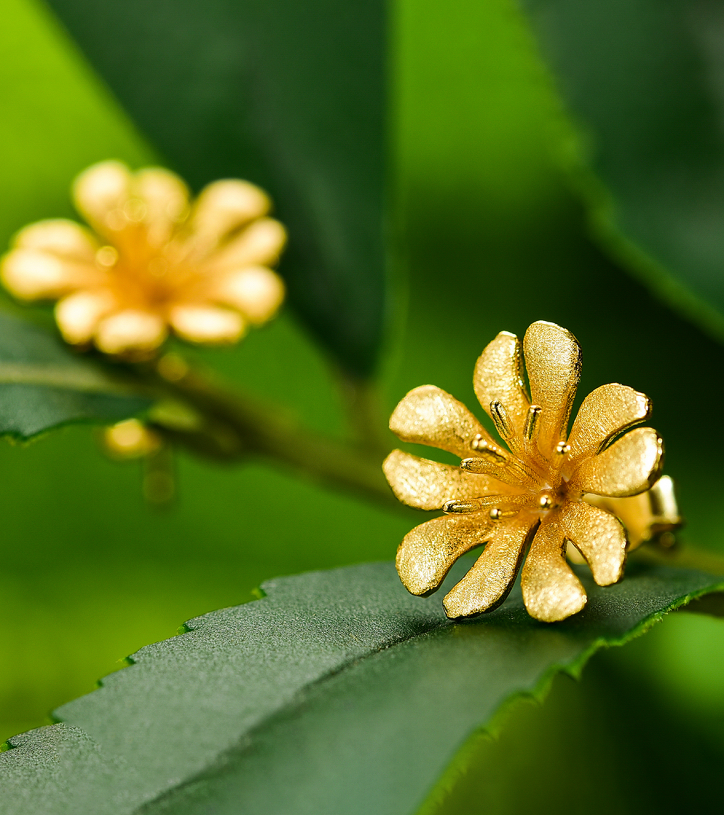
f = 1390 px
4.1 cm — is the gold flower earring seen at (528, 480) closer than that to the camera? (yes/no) No.
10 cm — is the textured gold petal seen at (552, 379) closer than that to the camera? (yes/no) Yes.
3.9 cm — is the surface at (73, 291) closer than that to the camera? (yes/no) No.
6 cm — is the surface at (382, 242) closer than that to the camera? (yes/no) No.
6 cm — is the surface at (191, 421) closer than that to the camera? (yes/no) No.
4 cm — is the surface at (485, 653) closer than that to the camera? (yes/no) No.
